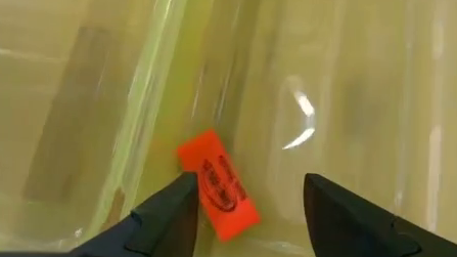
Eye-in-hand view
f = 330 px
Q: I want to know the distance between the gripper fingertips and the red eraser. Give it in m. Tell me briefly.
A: Roughly 0.049 metres.
